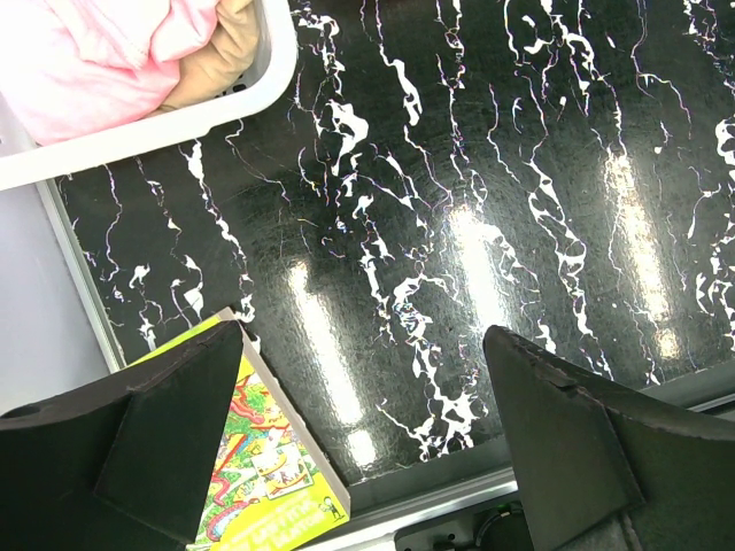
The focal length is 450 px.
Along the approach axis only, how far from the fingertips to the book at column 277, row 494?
0.018 metres.
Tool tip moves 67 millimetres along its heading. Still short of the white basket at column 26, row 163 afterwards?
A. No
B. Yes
B
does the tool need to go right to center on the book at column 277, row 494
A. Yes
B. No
B
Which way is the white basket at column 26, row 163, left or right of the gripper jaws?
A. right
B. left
B
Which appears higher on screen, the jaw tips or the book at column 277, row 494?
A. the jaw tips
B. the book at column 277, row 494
A
